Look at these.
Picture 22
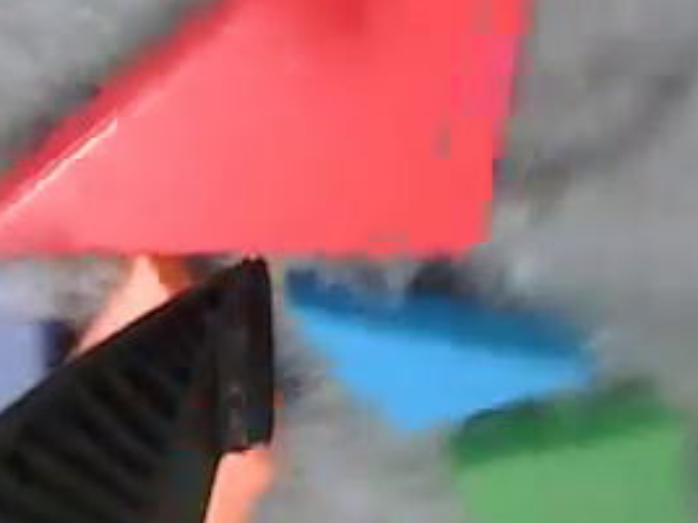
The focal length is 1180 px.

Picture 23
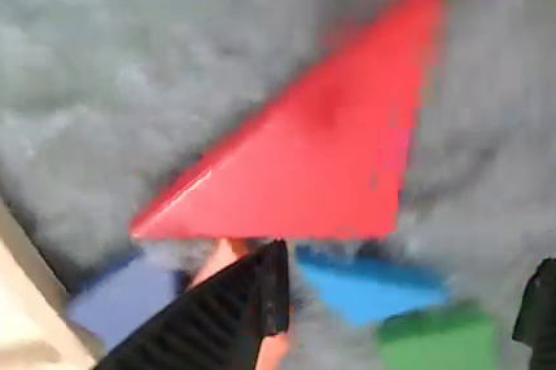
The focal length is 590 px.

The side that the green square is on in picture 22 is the right.
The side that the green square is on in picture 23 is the right.
